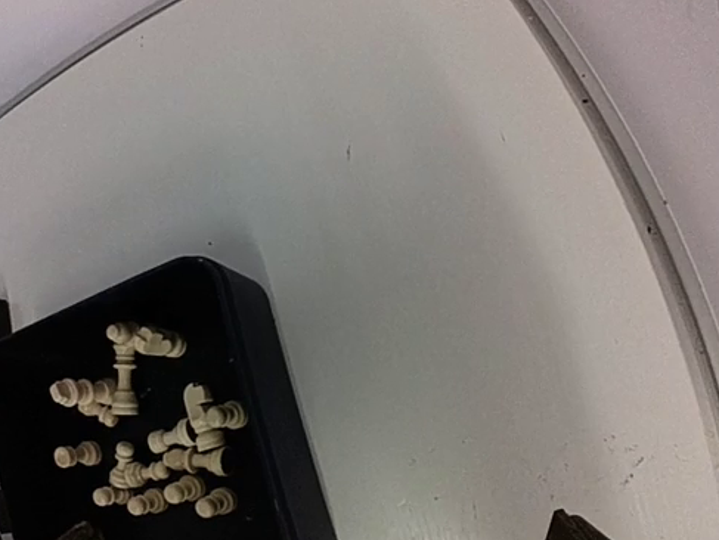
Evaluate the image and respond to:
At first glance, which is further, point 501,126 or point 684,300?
point 501,126

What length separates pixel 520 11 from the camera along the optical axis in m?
0.29

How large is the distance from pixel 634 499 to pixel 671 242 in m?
0.14

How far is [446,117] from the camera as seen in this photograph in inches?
11.24

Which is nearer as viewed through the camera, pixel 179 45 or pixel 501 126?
pixel 501 126

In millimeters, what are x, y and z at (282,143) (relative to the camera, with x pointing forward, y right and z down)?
(303, -46, -78)

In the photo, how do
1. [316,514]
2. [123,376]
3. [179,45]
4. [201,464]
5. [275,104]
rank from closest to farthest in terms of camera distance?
1. [316,514]
2. [201,464]
3. [123,376]
4. [275,104]
5. [179,45]

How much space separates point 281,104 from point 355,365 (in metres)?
0.17

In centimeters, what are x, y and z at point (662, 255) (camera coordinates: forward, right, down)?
(24.8, 16.8, -1.0)

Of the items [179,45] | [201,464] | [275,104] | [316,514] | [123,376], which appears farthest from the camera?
[179,45]

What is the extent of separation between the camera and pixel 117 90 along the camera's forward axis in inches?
13.63

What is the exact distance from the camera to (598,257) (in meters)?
0.25

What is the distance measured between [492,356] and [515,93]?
0.502 ft

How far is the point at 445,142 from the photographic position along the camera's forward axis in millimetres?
282

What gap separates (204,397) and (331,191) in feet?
0.45

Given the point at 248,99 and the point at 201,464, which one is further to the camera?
the point at 248,99

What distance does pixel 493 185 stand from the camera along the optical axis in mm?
271

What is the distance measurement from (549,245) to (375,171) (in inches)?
4.14

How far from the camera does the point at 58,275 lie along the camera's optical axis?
32.0 centimetres

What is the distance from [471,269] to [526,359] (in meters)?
0.06

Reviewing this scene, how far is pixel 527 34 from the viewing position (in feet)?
0.94

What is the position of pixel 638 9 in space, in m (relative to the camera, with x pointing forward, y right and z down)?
(0.210, 0.143, -0.134)

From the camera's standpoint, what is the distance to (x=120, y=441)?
28.0 centimetres
